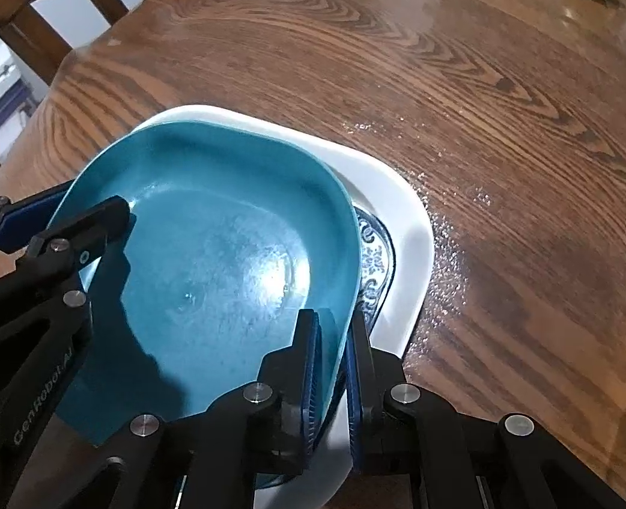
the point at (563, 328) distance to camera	134 millimeters
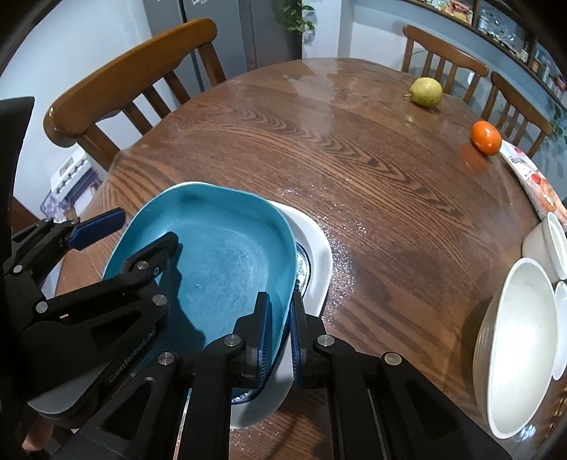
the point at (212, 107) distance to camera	263 millimeters
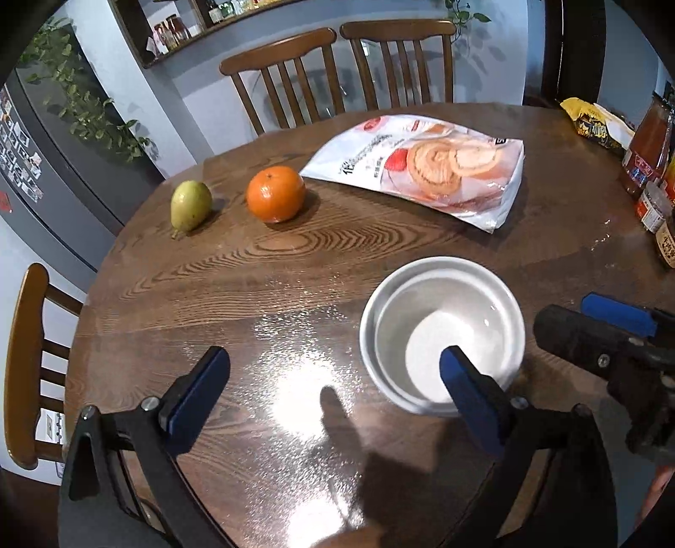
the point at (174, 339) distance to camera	219 millimeters
